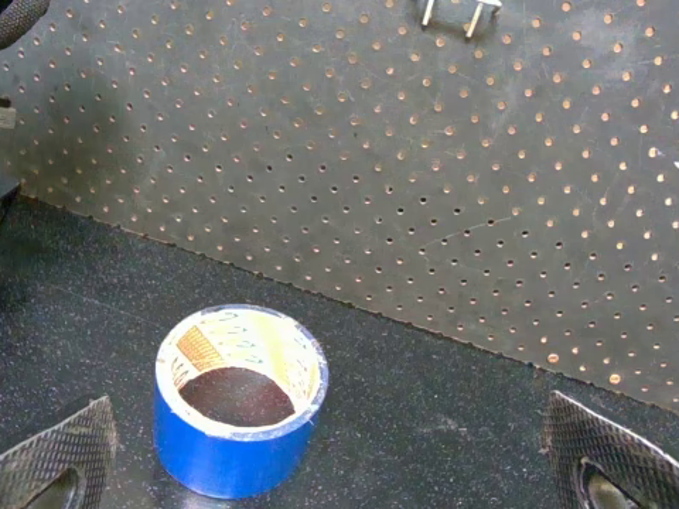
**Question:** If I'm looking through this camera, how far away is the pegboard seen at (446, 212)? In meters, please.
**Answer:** That's 0.338 m.

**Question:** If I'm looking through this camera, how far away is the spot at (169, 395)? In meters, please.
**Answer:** That's 0.214 m.

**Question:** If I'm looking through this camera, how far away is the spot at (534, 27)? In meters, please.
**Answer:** That's 0.282 m.

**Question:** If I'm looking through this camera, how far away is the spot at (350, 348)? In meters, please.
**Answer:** That's 0.341 m.

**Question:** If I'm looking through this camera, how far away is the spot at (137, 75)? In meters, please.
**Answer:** That's 0.337 m.

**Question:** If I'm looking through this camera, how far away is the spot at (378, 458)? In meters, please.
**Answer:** That's 0.270 m.

